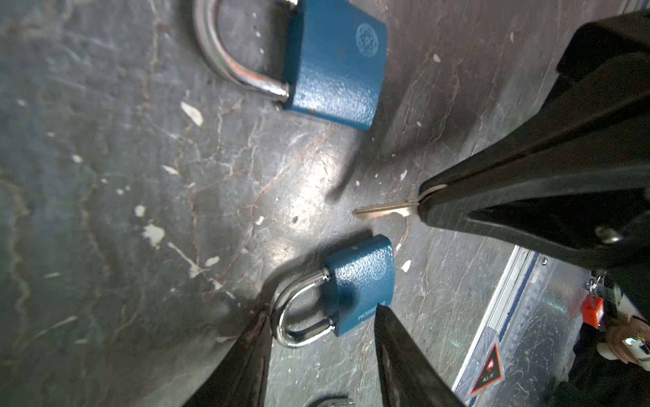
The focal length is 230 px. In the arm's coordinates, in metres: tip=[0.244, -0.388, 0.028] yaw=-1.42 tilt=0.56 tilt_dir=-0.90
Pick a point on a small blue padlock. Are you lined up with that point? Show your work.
Small blue padlock: at (362, 278)
Spot straight below the gripper: (306, 301)
Gap right in the picture ≈ 0.022 m
Gap up in the picture ≈ 0.012 m
Picture right, in the arm's axes = (cos(yaw), sin(yaw)) = (cos(-1.42), sin(-1.42)) = (0.150, -0.989)
Picture up, in the arm's axes = (-sin(yaw), cos(yaw)) = (0.989, 0.150)
Move = gap right × picture right + gap up × picture up = 0.022 × (0.150, -0.989) + 0.012 × (0.989, 0.150) = (0.015, -0.020) m
Target = tip + move = (0.244, -0.388) + (0.015, -0.020) = (0.259, -0.408) m
Distance to move = √(0.015² + (-0.020)²) = 0.025 m
Lined up (within 0.02 m)? 0.025 ≥ 0.02, so no
